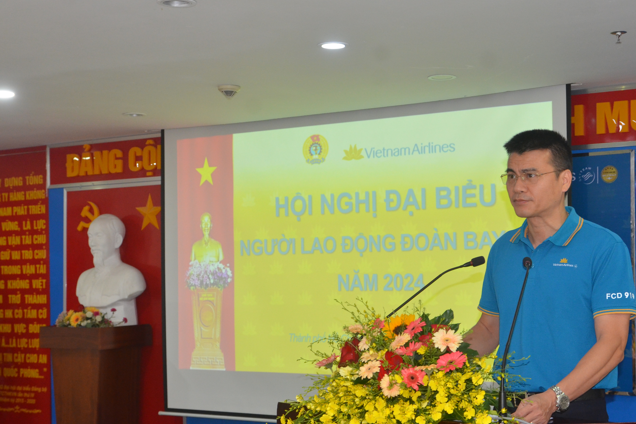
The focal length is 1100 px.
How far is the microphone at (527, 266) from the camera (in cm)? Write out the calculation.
Opposite edges: (526, 257), (499, 413)
Physical size across the line of sight ≈ 36.7 cm
Size in pixels = √((526 − 499)² + (413 − 257)²) = 158 px
Depth = focal length × physical size / size in pixels = 1100 × 36.7 / 158 = 255.5 cm
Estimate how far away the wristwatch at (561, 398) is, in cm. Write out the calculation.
Opposite edges: (556, 385), (563, 411)
Physical size across the line of sight ≈ 6.6 cm
Size in pixels = √((563 − 556)² + (411 − 385)²) = 27 px
Depth = focal length × physical size / size in pixels = 1100 × 6.6 / 27 = 268.9 cm
